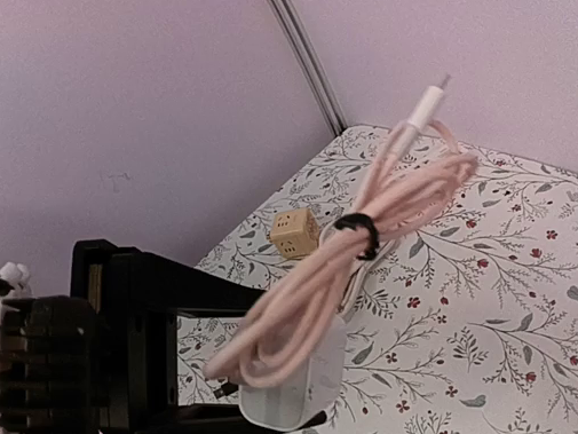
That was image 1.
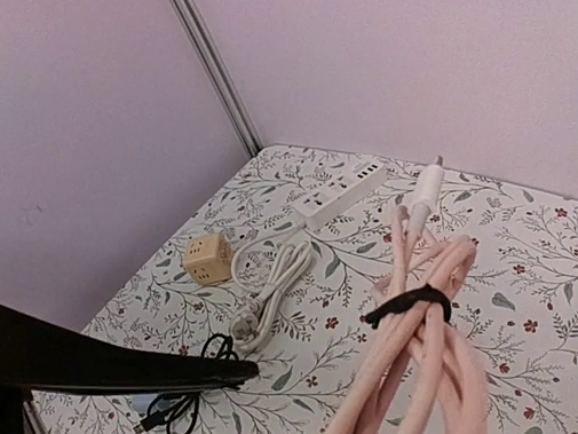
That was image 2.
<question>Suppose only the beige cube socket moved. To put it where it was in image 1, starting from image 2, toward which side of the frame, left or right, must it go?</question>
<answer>right</answer>
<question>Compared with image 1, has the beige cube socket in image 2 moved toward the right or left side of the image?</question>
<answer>left</answer>
